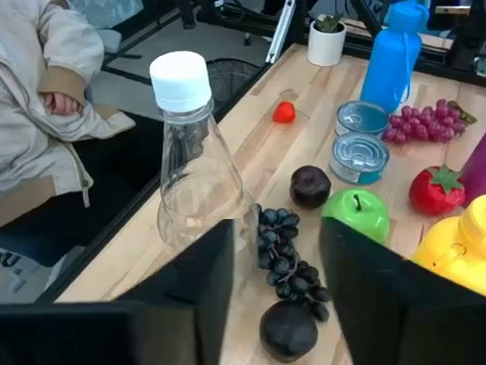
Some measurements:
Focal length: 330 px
[request] Determine the physical width of the white cap.
[reply] 2.9 cm
[request] please estimate depth for the white cap
(A) 24.0 cm (B) 12.1 cm (C) 17.0 cm (D) 33.8 cm
[reply] C
[request] What's the distance between the yellow bottle seen at (475, 244) and the white cap seen at (178, 69)?
(A) 23.9 cm (B) 11.1 cm (C) 51.5 cm
[reply] A
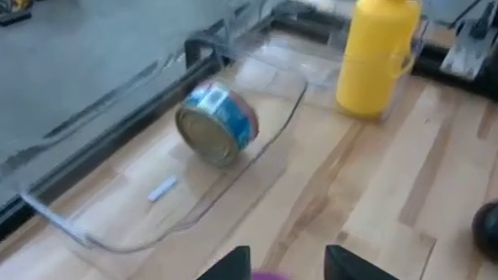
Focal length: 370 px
[request] Determine the physical width of the can.
(A) 14.8 cm (B) 7.7 cm (C) 2.1 cm (D) 4.1 cm
[reply] B
[request] please estimate depth for the can
(A) 36.9 cm (B) 77.6 cm
[reply] A
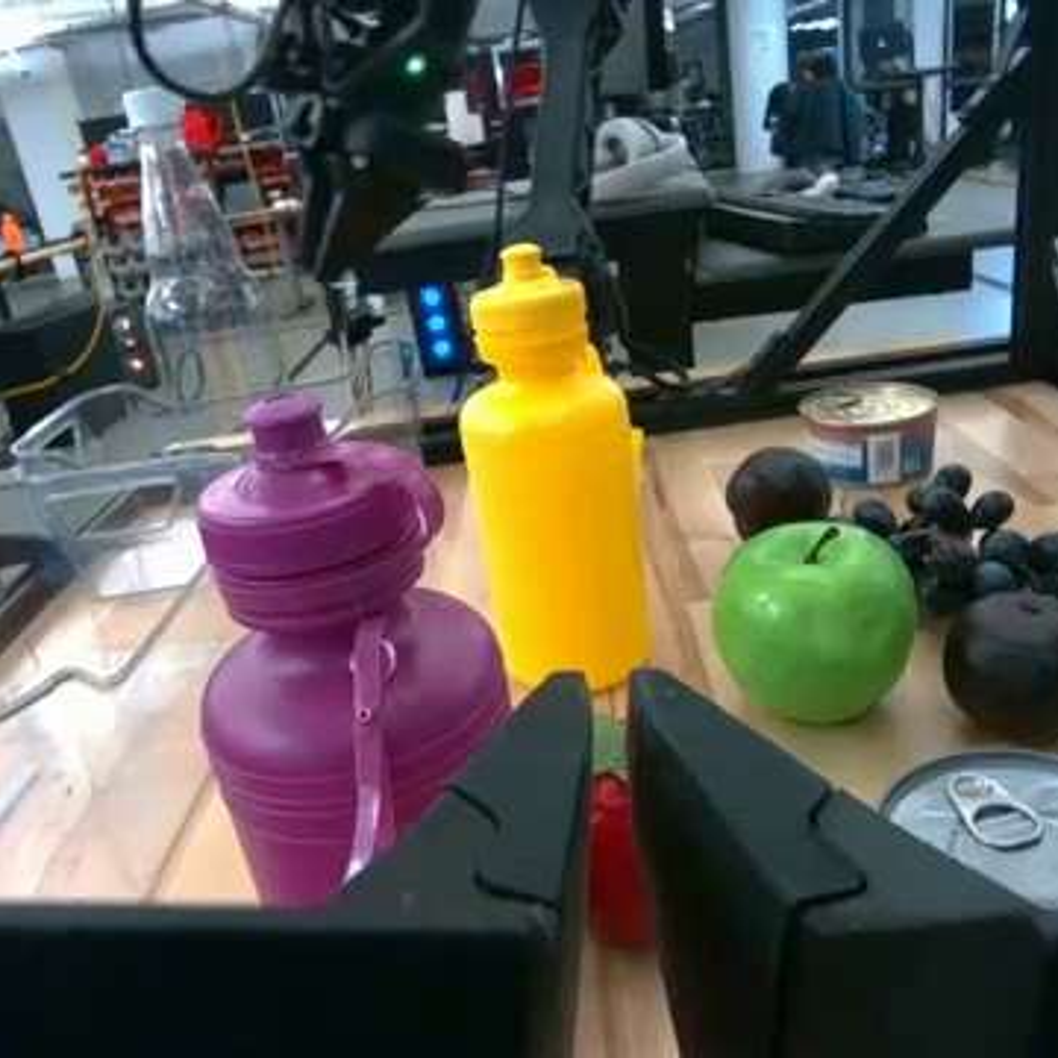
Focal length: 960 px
[request] Determine the physical width of the yellow bottle seen at (551, 445).
(A) 13.0 cm (B) 7.2 cm
[reply] B
[request] please estimate depth for the green apple
(A) 35.9 cm (B) 21.1 cm
[reply] A
